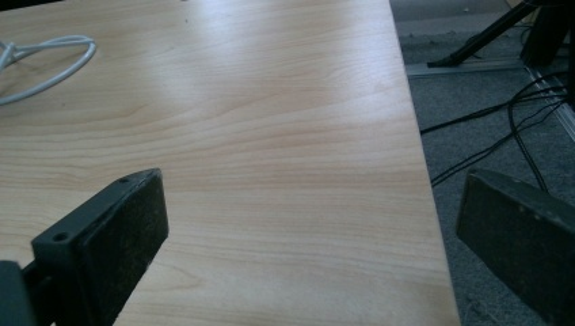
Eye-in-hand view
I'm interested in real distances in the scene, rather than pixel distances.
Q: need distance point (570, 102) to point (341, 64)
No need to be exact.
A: Approximately 1293 millimetres.
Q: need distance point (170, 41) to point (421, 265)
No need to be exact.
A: Approximately 314 millimetres.
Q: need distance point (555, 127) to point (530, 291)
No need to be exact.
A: Approximately 1284 millimetres.
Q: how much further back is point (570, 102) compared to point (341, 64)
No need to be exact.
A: Approximately 832 millimetres.
